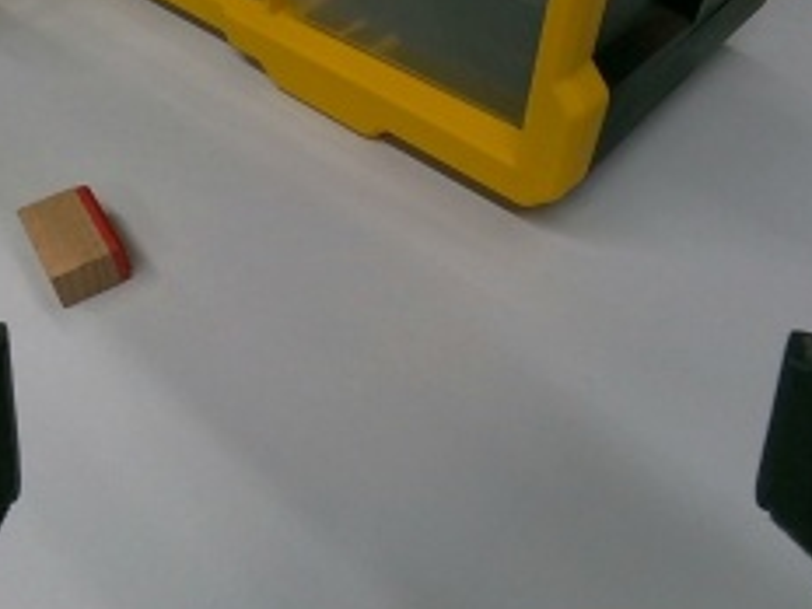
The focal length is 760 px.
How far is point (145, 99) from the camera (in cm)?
30.5
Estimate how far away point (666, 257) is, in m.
0.238
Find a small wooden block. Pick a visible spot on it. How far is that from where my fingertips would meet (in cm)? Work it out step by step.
Where the fingertips would meet: at (370, 334), depth ~ 11.2 cm
Small wooden block: at (78, 243), depth ~ 23.6 cm
Ahead = object depth - fingertip depth = 23.6 - 11.2 = 12.4 cm
Right of the fingertips ~ -8.0 cm
Down from the fingertips ~ -2.1 cm
Straight-line distance = sqrt(ahead**2 + right**2 + down**2) = sqrt(12.4**2 + (-8.0)**2 + (-2.1)**2) = 14.9 cm
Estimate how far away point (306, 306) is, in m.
0.233
